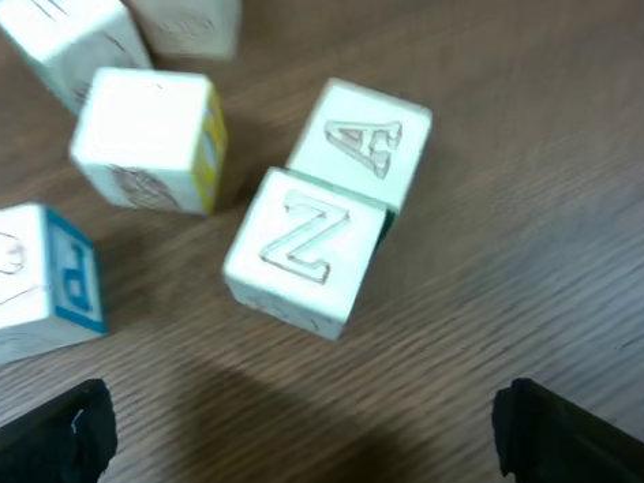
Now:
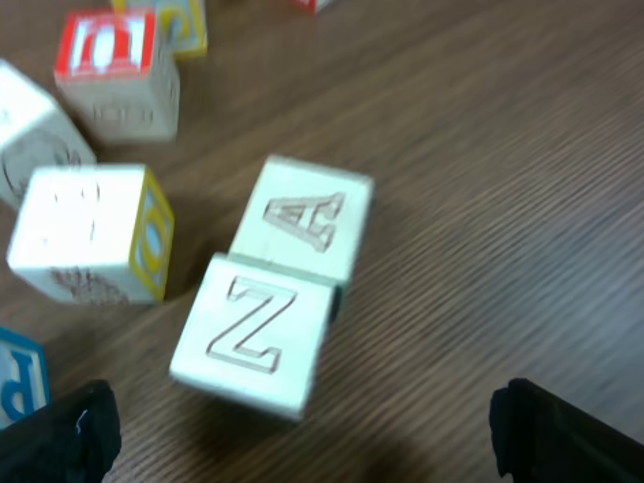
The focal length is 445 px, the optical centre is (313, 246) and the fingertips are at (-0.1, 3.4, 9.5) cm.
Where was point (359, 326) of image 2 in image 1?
[399, 260]
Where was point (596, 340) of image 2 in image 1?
[626, 302]
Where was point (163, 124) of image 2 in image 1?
[223, 42]
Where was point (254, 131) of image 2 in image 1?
[309, 60]
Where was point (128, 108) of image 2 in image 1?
[191, 21]
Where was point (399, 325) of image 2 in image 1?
[437, 264]
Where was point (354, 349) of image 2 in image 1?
[393, 280]
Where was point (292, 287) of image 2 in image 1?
[346, 206]
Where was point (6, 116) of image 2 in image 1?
[74, 12]
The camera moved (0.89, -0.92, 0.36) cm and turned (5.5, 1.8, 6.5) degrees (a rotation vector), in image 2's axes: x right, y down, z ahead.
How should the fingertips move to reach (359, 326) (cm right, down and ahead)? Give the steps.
Match in image 1: (399, 260)
Lens distortion: small
Corrected for the turn = (399, 260) rotated by (-5.5, -1.8, -6.5) degrees = (389, 294)
Disparity in y = 294 - 326 = -32 px
Pixels from centre = 294 - 246 = 48 px
Depth = (focal length × move down - pixels from centre × move ahead) / disparity = (445 × (-0.92) - 48 × 0.36) / (-32) = (-409.4 - 17.28) / (-32) = -426.68 / (-32) = 13.3 cm
Right of the camera = (x - centre x) × depth / focal length = (359 - 313) × 13.3 / 445 = 1.4 cm
Down from the camera = (y - centre y) × depth / focal length = (326 - 246) × 13.3 / 445 = 2.4 cm
Offset = (right, down, depth) - fingertips = (1.4, 2.4, 13.3) - (-0.1, 3.4, 9.5) = (1.5, -1.0, 3.8) cm
Would the fingertips close on that exact spot? no
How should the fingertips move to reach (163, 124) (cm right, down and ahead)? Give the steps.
Match in image 1: (223, 42)
Lens distortion: small
Corrected for the turn = (223, 42) rotated by (-5.5, -1.8, -6.5) degrees = (192, 102)
Disparity in x = 192 - 163 = 29 px
Pixels from centre = 192 - 313 = -121 px
Depth = (focal length × move right - pixels from centre × move ahead) / disparity = (445 × 0.89 - (-121) × 0.36) / 29 = (396.05 - (-43.56)) / 29 = 439.61 / 29 = 15.2 cm
Right of the camera = (x - centre x) × depth / focal length = (163 - 313) × 15.2 / 445 = -5.1 cm
Down from the camera = (y - centre y) × depth / focal length = (124 - 246) × 15.2 / 445 = -4.2 cm
Offset = (right, down, depth) - fingertips = (-5.1, -4.2, 15.2) - (-0.1, 3.4, 9.5) = (-5.0, -7.6, 5.7) cm
Would the fingertips close on that exact spot? no
